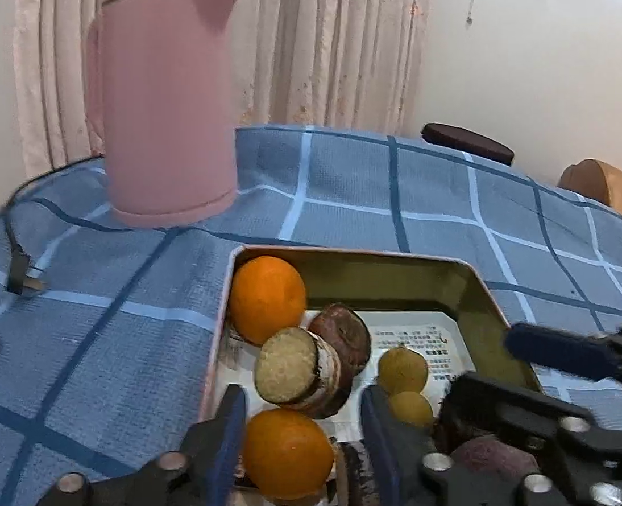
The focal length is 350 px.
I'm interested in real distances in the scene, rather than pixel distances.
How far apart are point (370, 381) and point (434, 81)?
266.0 centimetres

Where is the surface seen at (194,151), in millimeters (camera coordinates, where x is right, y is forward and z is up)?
(-100, 287, 92)

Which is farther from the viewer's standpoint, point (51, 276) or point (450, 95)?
point (450, 95)

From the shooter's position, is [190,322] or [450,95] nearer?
[190,322]

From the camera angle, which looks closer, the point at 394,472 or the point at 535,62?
the point at 394,472

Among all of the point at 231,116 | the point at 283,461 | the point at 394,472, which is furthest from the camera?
the point at 231,116

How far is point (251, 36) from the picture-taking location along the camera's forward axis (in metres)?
1.034

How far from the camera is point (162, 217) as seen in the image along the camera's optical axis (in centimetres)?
29.7

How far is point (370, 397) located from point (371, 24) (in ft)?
6.587

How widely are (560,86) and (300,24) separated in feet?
6.244

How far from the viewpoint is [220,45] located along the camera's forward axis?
25.9 cm

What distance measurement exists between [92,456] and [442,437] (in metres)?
0.164

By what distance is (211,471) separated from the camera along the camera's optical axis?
6.7 cm

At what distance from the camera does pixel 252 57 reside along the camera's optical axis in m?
1.081

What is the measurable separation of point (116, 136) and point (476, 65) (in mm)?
2614

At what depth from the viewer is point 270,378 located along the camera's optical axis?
0.129 m

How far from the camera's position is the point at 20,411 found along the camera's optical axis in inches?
4.92

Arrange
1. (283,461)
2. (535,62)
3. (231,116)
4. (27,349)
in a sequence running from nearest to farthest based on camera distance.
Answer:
(283,461)
(27,349)
(231,116)
(535,62)

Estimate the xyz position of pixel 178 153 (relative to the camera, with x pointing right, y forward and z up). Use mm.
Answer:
(-112, 279, 89)

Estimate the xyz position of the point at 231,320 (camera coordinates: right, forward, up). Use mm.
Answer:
(-42, 180, -35)

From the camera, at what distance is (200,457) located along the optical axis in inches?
2.85

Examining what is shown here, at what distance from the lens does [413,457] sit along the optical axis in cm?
7.3

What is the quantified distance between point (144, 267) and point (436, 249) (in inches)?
10.06
